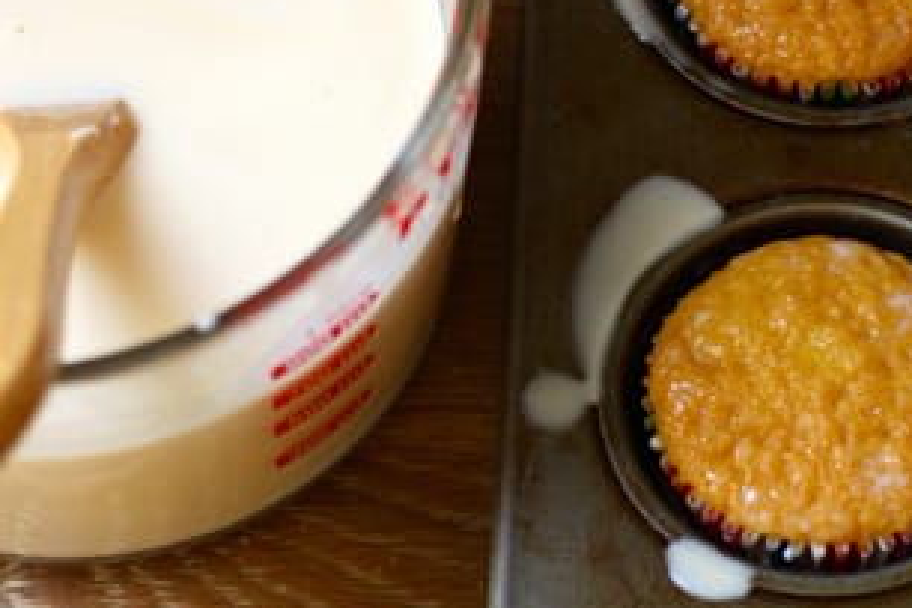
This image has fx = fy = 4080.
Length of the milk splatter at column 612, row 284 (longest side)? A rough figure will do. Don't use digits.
Five centimetres

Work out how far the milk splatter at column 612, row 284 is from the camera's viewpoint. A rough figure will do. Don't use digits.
Sixty-seven centimetres

